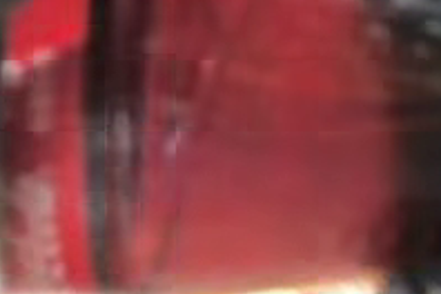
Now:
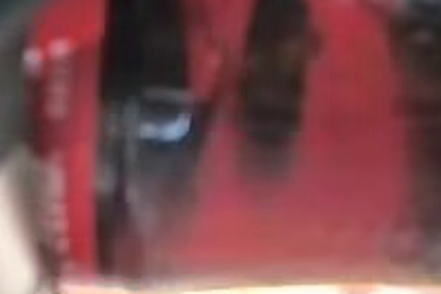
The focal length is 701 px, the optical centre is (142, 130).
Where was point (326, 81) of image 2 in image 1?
moved
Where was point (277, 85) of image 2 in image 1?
moved
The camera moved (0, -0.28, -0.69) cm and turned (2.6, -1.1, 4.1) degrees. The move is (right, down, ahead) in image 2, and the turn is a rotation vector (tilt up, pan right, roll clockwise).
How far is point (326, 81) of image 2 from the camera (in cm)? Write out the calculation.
Same point in image 1: it moved, so can't triangulate
Depth ≈ 9.5 cm
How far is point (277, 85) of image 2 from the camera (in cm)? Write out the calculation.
Same point in image 1: it moved, so can't triangulate
Depth ≈ 9.5 cm
